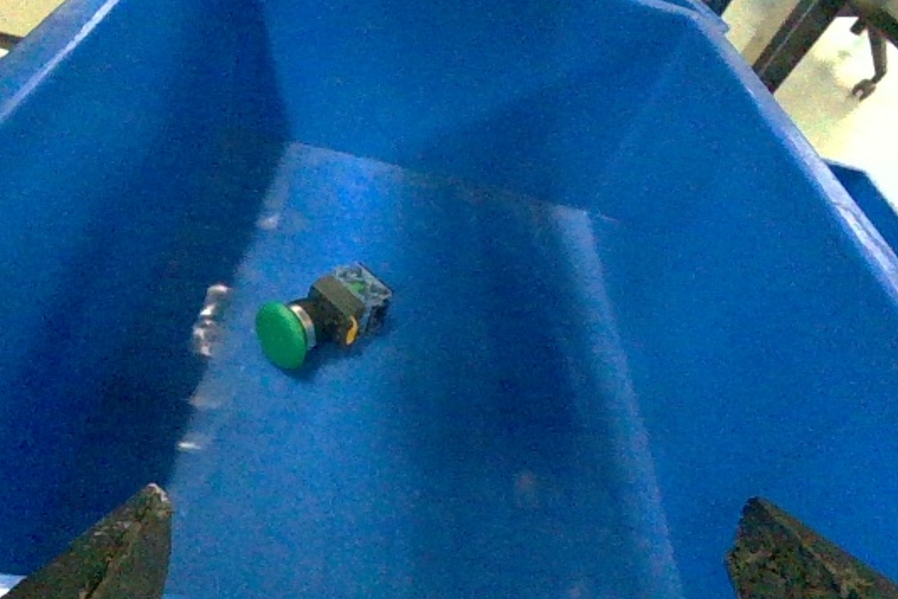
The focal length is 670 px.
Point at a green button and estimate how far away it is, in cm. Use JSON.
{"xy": [281, 333], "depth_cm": 36.5}
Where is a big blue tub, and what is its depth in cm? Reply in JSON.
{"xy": [453, 535], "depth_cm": 33.5}
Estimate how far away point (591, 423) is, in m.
0.41
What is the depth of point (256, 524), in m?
0.31
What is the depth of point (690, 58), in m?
0.46
